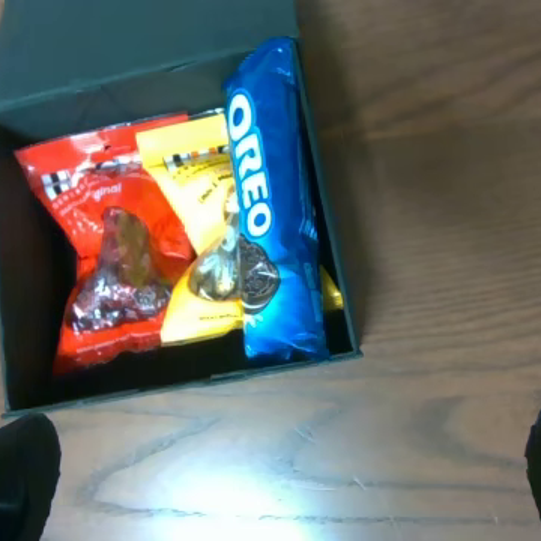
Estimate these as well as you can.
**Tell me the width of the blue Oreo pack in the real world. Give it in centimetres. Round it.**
approximately 4cm

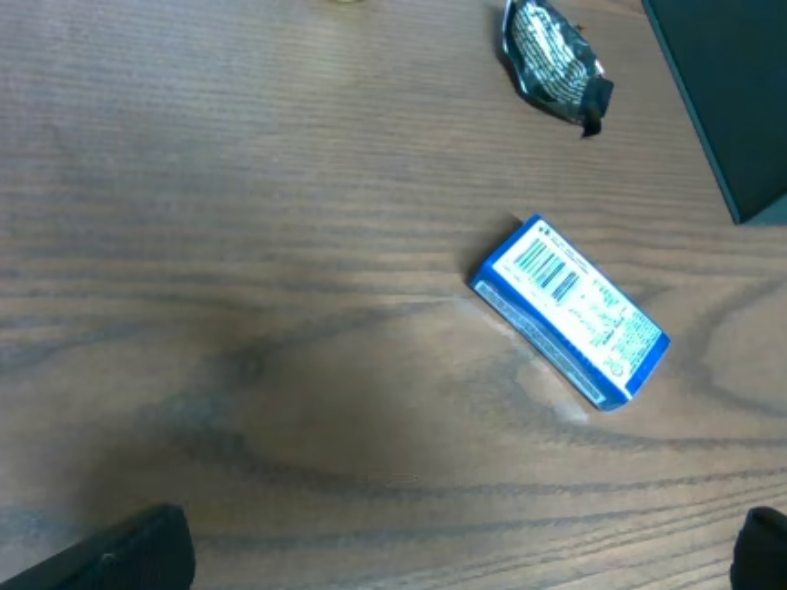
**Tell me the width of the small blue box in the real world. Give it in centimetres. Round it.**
approximately 4cm

